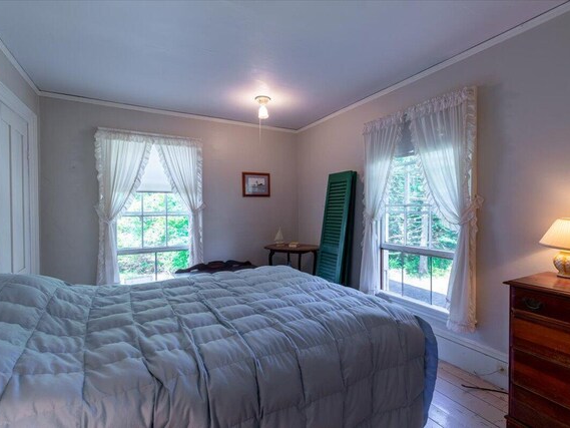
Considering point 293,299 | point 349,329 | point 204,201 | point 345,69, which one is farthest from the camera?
point 204,201

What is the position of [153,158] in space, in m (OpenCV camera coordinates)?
(-1.64, -0.69, 3.78)

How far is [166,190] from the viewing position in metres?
3.86

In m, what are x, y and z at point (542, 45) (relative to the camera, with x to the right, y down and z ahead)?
(1.73, -1.13, 1.97)

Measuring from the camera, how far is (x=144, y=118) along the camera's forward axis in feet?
12.2

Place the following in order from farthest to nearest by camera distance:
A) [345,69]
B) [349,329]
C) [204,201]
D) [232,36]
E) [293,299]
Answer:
1. [204,201]
2. [345,69]
3. [232,36]
4. [293,299]
5. [349,329]

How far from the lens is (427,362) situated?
1613 millimetres

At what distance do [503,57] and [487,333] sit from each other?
2.08 metres

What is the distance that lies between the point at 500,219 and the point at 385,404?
1.62m

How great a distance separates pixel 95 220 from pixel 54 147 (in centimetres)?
87

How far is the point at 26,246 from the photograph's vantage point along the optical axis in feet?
9.39

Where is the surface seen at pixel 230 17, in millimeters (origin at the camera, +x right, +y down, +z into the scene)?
(-355, -1295, 1977)

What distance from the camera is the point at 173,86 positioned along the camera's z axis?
3.08m

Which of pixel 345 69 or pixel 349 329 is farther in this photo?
pixel 345 69

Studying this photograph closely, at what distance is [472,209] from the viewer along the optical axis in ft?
7.54

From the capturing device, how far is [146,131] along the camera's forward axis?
3729mm

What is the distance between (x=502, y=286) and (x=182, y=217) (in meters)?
3.50

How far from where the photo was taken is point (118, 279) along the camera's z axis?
353 cm

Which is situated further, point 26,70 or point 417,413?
point 26,70

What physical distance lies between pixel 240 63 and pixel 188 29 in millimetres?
546

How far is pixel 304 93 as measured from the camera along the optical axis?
3.22 m

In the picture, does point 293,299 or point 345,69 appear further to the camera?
point 345,69

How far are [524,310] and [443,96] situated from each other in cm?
174
